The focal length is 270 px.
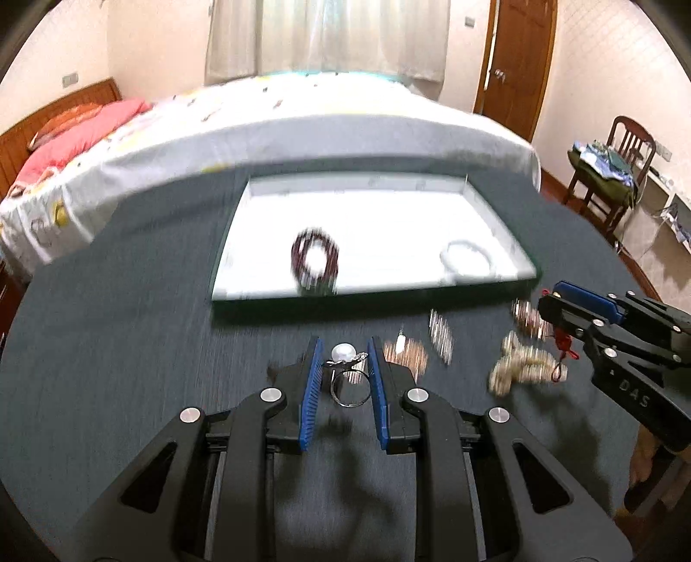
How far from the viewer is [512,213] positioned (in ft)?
1.230

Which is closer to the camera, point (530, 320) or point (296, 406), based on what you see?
point (296, 406)

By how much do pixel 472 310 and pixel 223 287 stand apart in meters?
0.232

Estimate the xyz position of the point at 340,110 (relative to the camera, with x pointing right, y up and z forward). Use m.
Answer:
(-0.011, 0.344, 0.468)

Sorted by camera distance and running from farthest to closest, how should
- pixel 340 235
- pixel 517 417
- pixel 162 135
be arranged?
pixel 162 135, pixel 340 235, pixel 517 417

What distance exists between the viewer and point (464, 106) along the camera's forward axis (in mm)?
1675

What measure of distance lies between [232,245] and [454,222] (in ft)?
0.899

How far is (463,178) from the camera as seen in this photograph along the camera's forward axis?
1.183ft

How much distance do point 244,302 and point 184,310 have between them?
0.259ft

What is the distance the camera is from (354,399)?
176mm

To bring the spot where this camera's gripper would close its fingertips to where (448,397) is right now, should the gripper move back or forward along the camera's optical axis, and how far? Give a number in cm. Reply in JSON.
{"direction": "forward", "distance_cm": 4.7}

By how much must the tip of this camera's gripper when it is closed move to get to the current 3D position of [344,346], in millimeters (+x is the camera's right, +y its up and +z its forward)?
(0, 5, -15)

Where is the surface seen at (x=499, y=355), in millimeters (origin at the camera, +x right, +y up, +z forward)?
(136, -67, 201)

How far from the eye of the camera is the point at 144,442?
5.13 inches

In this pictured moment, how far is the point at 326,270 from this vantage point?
0.249m

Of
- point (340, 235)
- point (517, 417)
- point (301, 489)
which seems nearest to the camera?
point (301, 489)

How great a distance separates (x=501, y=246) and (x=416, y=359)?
205mm

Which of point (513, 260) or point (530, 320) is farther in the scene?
point (513, 260)

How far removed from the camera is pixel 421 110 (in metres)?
0.544

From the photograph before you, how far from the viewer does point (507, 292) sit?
240 mm

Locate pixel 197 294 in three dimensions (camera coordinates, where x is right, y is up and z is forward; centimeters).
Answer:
(-14.5, -1.4, 23.1)

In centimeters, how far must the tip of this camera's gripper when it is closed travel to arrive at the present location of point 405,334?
9.8

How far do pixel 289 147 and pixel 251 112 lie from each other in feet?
0.579

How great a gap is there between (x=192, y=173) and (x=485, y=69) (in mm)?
2247

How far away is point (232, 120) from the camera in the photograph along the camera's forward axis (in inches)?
18.36

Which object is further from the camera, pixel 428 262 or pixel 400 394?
pixel 428 262

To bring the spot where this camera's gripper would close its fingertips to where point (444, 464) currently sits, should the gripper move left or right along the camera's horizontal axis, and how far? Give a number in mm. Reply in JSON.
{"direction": "right", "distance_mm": 23}
